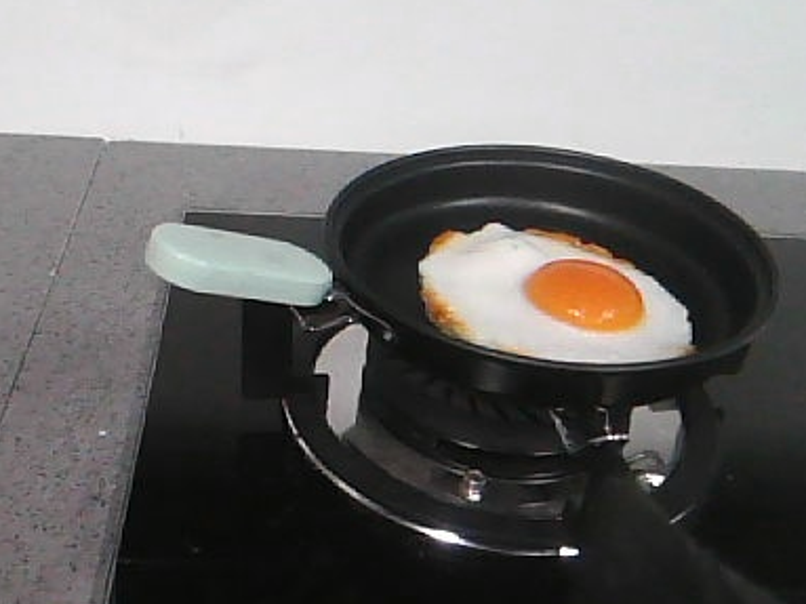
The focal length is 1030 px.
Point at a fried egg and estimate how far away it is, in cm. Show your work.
Pixel: (552, 293)
Edges: (420, 275), (688, 317)
Span in pixels = sqrt((688 - 420)^2 + (317 - 275)^2) = 271 px
Physical span ≈ 9.8 cm
Depth = focal length * physical span / span in pixels = 1030 * 9.8 / 271 = 37.2 cm
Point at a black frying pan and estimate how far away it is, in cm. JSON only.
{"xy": [714, 257], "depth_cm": 40.6}
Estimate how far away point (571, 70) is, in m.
0.635
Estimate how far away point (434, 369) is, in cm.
35.5
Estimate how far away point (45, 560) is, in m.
0.372
